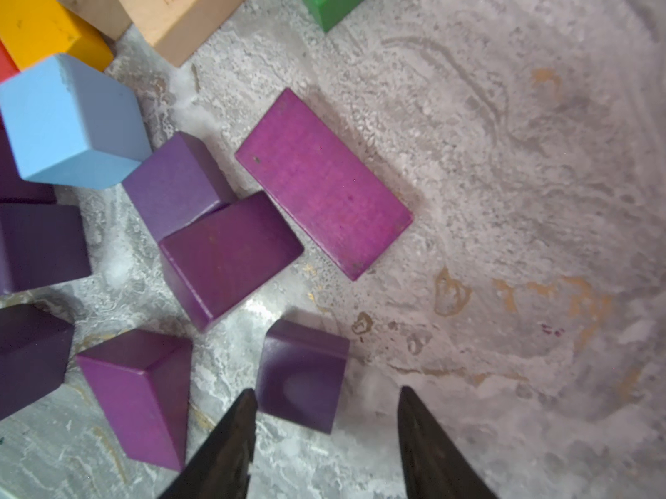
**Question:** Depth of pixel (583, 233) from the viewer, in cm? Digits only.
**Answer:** 9.9

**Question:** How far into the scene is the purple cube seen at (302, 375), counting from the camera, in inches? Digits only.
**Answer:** 4.0

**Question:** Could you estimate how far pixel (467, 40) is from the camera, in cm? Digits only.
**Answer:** 9.7

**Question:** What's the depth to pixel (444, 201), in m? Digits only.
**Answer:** 0.103

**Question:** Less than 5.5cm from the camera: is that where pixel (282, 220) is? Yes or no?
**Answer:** No.

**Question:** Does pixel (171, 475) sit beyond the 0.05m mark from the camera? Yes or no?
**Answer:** Yes.

